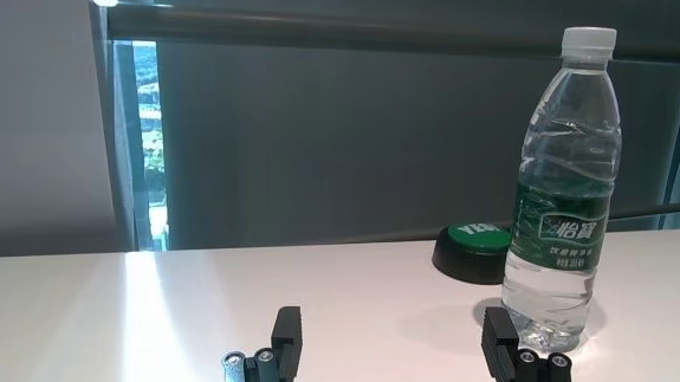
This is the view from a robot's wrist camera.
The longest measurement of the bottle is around 218 mm.
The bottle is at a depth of 288 mm.
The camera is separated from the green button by 447 mm.
